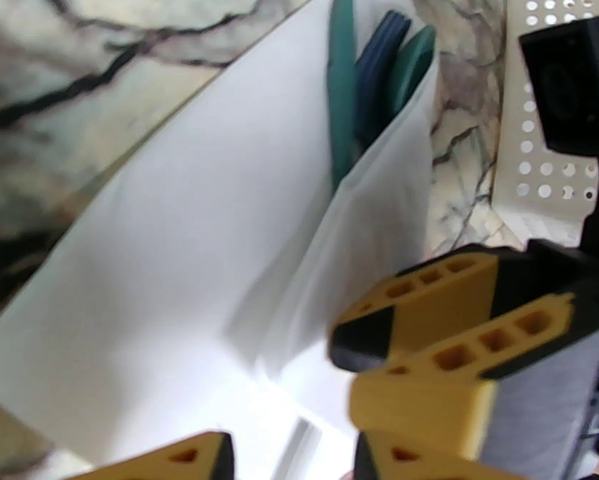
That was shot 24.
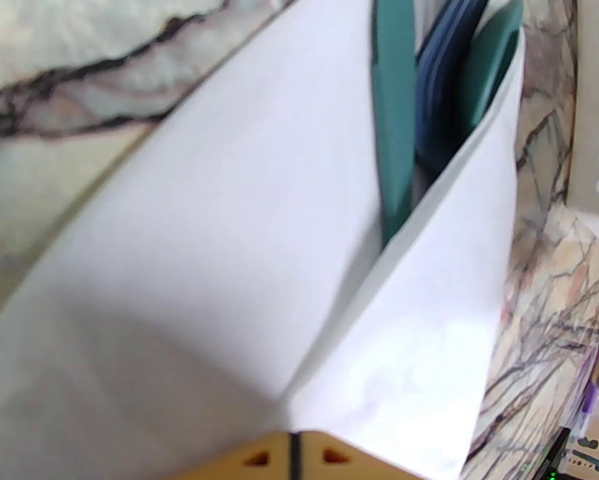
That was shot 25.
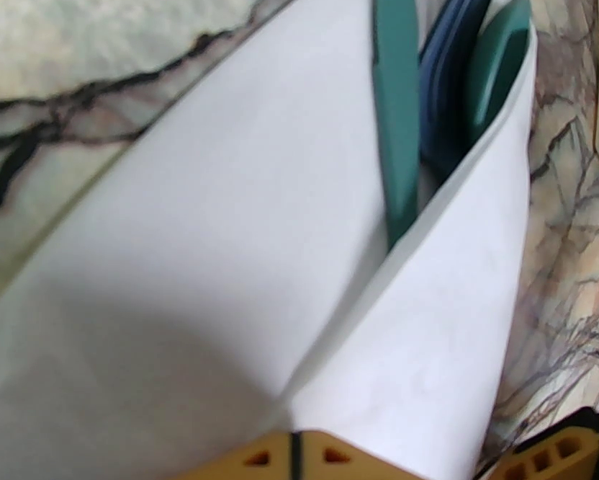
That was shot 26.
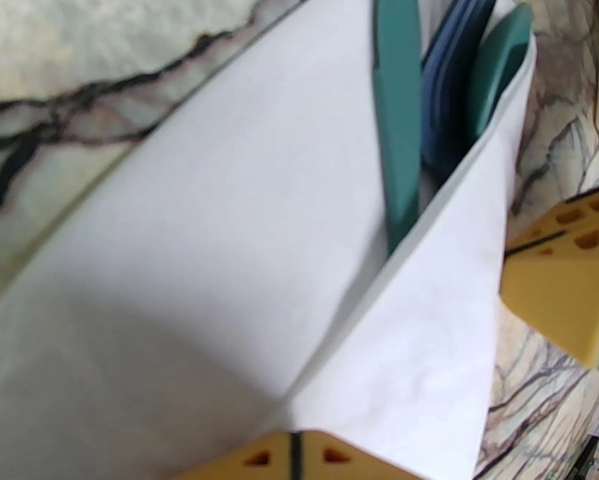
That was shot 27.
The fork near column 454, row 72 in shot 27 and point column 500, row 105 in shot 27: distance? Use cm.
1.5
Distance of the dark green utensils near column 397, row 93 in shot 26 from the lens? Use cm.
9.7
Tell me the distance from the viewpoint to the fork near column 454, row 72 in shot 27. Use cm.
10.8
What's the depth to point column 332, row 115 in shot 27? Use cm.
9.1
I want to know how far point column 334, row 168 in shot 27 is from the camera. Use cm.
9.3
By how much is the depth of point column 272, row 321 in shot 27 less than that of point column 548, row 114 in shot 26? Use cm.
8.2
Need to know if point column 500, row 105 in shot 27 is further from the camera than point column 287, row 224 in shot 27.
yes
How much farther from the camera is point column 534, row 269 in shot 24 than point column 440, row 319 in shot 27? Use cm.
4.0
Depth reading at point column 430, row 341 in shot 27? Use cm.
11.5
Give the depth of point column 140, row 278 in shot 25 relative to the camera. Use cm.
6.6
